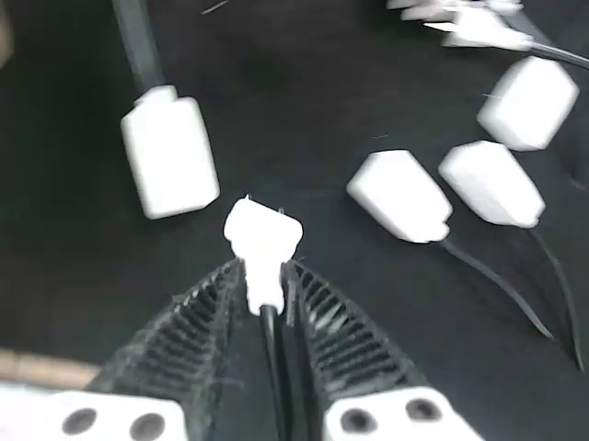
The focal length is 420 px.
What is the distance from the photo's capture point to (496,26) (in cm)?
24.5

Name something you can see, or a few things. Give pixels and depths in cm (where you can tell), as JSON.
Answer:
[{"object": "loose plugs", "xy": [474, 28], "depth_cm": 24.2}, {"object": "single socket", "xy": [170, 156], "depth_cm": 19.1}, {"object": "white two-prong plug", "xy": [262, 234]}]

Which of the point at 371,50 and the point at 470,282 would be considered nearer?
the point at 371,50

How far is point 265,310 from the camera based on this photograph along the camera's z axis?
0.116 metres

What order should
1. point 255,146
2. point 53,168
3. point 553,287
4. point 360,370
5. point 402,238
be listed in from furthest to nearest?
1. point 553,287
2. point 402,238
3. point 255,146
4. point 53,168
5. point 360,370

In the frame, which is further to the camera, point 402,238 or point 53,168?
point 402,238

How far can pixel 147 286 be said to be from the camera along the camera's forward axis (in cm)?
20.7

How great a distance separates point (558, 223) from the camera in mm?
285

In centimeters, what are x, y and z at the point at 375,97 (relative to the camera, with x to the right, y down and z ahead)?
(4.9, -6.8, 23.8)

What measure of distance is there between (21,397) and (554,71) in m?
0.336

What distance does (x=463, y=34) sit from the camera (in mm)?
244

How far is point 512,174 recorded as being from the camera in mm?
236

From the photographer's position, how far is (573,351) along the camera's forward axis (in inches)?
11.66

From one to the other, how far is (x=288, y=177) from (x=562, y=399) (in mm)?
256

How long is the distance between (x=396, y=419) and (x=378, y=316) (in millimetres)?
177

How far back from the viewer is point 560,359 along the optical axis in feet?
0.960

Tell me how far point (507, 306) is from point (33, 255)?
0.276 m

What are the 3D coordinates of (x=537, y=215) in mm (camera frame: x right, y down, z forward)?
(165, -1, 279)
